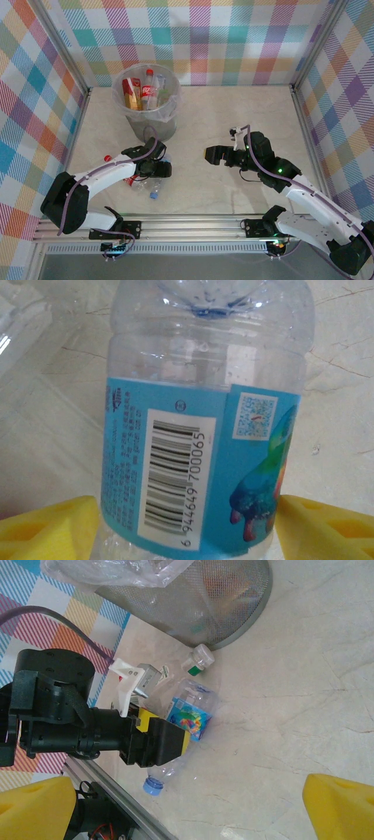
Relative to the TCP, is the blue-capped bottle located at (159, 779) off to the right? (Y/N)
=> N.
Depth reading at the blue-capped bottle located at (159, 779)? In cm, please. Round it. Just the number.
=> 40
